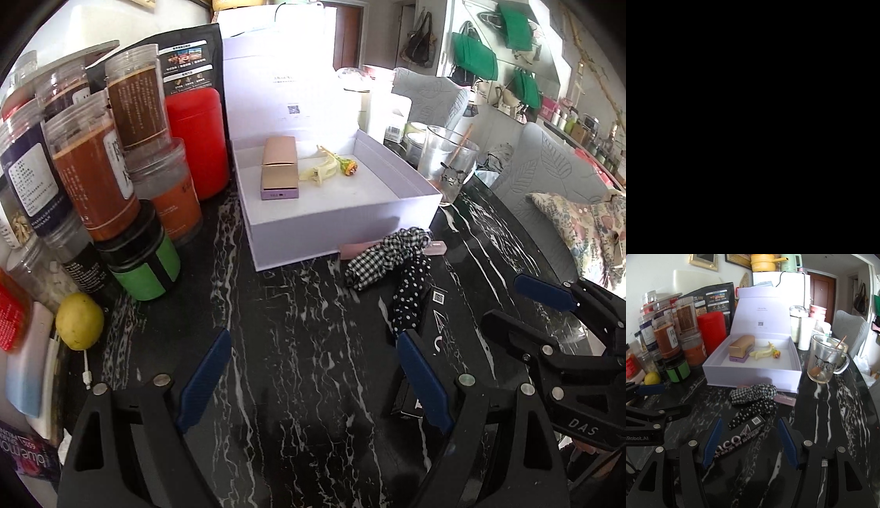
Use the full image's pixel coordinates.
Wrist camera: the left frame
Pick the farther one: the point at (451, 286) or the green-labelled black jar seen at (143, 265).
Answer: Probably the point at (451, 286).
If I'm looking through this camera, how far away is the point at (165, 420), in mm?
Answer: The depth is 49 millimeters.
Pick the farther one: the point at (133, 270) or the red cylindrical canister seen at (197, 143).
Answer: Probably the red cylindrical canister seen at (197, 143).
